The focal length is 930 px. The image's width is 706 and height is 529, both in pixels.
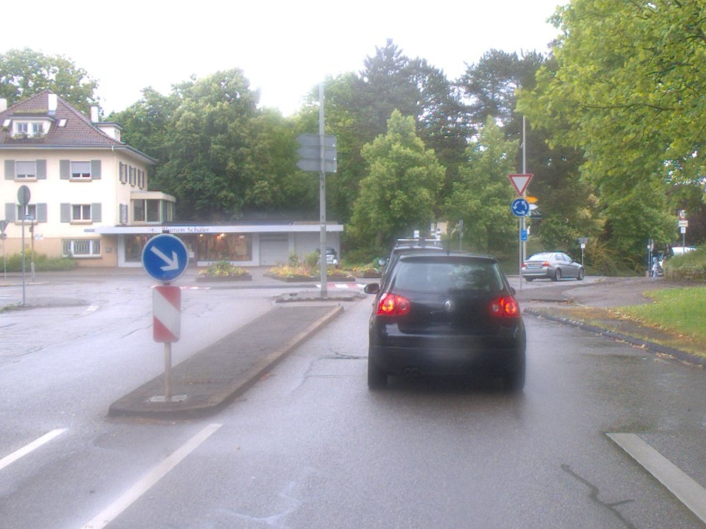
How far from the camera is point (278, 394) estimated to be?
9784 mm

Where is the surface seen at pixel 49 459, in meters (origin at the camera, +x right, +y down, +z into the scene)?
(-2.16, 1.33, 6.85)

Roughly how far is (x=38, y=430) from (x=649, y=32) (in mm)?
13703

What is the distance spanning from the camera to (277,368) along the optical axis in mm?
11862

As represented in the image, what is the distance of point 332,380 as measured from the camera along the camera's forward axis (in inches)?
429

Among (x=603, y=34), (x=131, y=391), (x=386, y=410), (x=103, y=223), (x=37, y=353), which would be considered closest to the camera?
(x=386, y=410)

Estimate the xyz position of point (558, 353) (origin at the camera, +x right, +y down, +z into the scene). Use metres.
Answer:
(3.08, 1.27, 13.83)

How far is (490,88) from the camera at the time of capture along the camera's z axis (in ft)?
249

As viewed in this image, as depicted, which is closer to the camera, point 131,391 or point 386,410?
point 386,410

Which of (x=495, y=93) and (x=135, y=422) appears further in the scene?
(x=495, y=93)

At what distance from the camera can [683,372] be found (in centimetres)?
1178

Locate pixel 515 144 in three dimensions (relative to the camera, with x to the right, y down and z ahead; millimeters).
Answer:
(12106, -8515, 68461)

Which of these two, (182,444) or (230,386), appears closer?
(182,444)

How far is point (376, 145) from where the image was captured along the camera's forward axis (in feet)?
217

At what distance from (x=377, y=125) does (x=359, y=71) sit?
5.20 metres

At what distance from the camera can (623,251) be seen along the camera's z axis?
7644 centimetres

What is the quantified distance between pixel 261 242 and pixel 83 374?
206 feet

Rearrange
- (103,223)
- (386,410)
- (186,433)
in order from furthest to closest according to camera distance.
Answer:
(103,223), (386,410), (186,433)

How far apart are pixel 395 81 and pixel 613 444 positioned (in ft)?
232

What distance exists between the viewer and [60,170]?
241 feet

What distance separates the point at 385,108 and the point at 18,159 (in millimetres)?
28466

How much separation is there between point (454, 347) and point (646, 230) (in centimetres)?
7040

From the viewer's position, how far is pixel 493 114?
7462 centimetres
